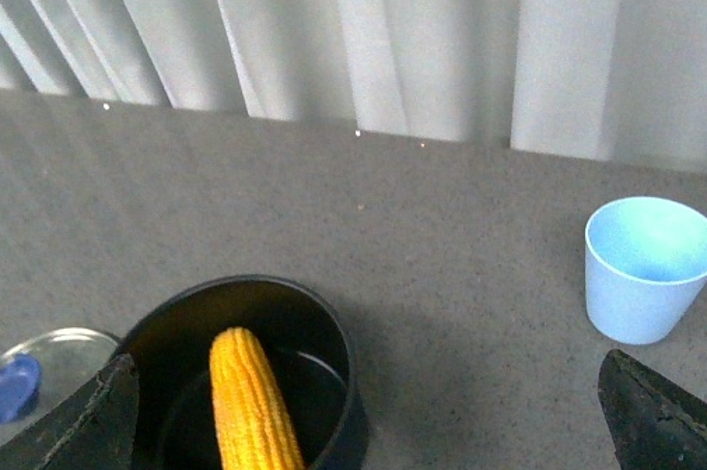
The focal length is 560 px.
how far from the cup at (654,251) are the gripper tips right now
(Unit: cm) Answer in a sentence.
Answer:
Distance is 35.4cm.
The gripper should point straight at the corn at (262,463). How far must it move in each in-plane direction in cm? Tell me briefly.
Answer:
4.2cm to the left and 20.0cm down.
Forward distance along the gripper's axis, fingertips to the corn at (262,463) in cm? Answer in a sentence.
Answer:
I'd say 13.7cm.
